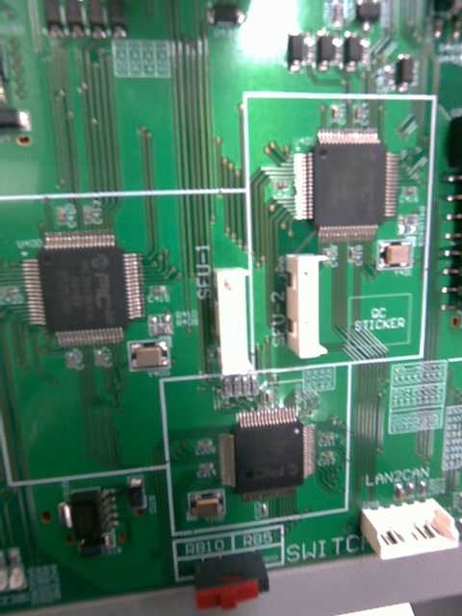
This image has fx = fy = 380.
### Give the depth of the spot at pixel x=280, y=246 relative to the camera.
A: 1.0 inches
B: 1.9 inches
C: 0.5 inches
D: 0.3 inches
B

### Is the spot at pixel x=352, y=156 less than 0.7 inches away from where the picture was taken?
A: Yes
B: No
B

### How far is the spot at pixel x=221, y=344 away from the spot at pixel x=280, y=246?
0.6 inches

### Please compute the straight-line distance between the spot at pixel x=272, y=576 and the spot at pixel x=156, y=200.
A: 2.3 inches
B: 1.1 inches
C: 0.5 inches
A

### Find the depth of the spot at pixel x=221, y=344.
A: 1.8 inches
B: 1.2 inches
A

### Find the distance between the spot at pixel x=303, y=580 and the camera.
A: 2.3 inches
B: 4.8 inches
A

